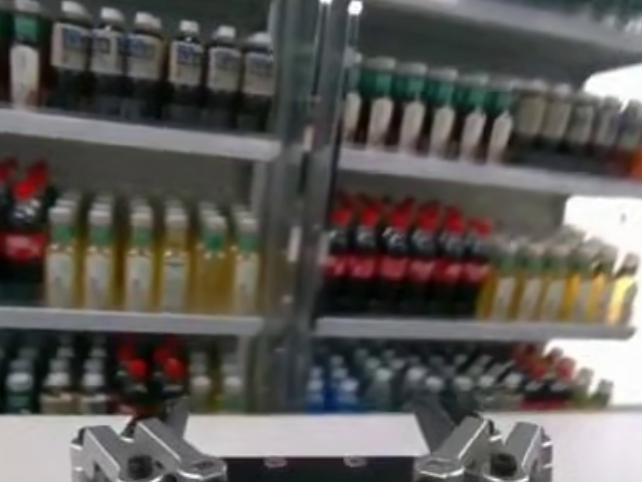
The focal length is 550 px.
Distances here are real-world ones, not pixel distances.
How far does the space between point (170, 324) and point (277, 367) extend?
0.752ft

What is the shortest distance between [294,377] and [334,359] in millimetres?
313

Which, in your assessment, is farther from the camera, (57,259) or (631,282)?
(631,282)

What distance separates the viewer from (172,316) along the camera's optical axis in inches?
41.97

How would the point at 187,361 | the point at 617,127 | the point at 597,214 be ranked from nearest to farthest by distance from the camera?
the point at 187,361 < the point at 617,127 < the point at 597,214

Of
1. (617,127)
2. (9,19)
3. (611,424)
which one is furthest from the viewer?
(617,127)

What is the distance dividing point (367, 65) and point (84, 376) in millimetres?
880

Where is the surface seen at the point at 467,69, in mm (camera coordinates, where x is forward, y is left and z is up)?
(1522, -382, 451)

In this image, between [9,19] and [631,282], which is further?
[631,282]

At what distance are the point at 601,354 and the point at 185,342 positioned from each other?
159.2cm

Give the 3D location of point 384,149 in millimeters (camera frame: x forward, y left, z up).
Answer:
(1215, -132, 195)

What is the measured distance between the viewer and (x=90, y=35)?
983 mm

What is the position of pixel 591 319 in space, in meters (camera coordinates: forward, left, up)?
(1.426, -0.670, -0.198)

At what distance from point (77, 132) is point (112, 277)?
0.909ft

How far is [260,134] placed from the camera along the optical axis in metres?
1.112

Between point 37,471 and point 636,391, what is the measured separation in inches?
87.29

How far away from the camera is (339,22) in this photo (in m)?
0.979

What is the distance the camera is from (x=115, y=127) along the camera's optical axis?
3.239 ft

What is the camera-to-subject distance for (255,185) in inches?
55.81

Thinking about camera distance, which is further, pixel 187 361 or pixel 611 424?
pixel 187 361

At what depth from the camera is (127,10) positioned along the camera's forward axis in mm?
1255

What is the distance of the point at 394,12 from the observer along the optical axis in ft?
4.150

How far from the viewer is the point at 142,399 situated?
3.546 ft
